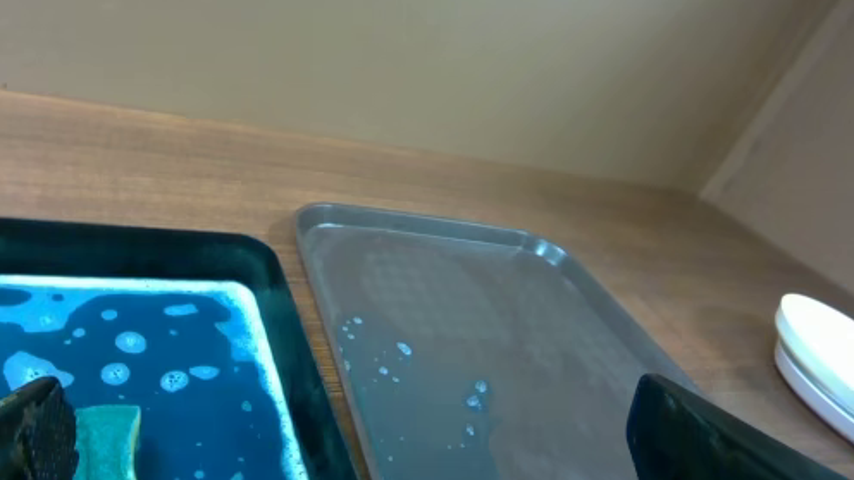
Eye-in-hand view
Q1. How far left or right should I steer the arm to line up with the wet tray located at (495,355)? Answer in a sentence.
A1. The horizontal offset in the image from the tool tip to the wet tray located at (495,355) is 10.4 centimetres right.

Q2. Would the wet tray located at (495,355) remain out ahead of the end effector after it moves 41 centimetres forward?
A2. No

